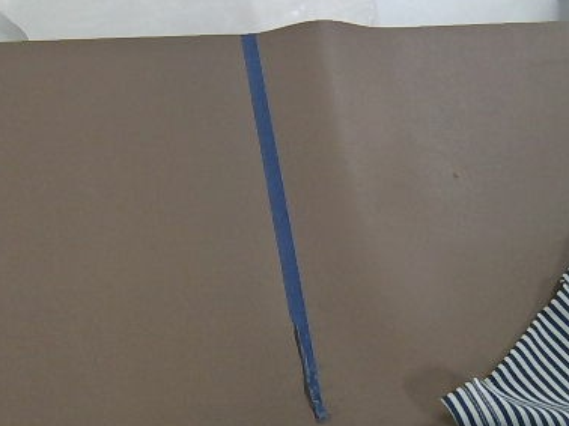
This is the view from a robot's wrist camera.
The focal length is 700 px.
1. How far away does the spot at <178, 187> sit from the point where this was shot (centimetres)? Answer in JSON.
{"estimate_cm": 42.1}
2. Give the depth of the spot at <240, 181> relative to the camera. Answer in centimetres. Answer in JSON.
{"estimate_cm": 43.0}
3. What distance separates the spot at <178, 187> from the spot at <194, 378> (centimetres)? Answer in JSON.
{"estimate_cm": 11.5}
4. distance camera the spot at <118, 356>
Answer in centimetres. Answer in JSON.
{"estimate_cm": 37.7}
5. I want the depth gap: how far behind the spot at <194, 378> is the spot at <566, 39> (centimetres)? Answer in JSON.
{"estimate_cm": 13.8}
6. Estimate the camera's range to the spot at <470, 151>. Answer in centimetres. Answer in JSON.
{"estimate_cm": 46.7}
7. I'd like the distance from the camera to the spot at <425, 371>. Answer in centimetres. Answer in JSON.
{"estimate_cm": 40.5}
8. Determine the distance from the spot at <470, 151> to the spot at <118, 356>. Answer in centimetres. Answer in JSON.
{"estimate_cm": 26.0}
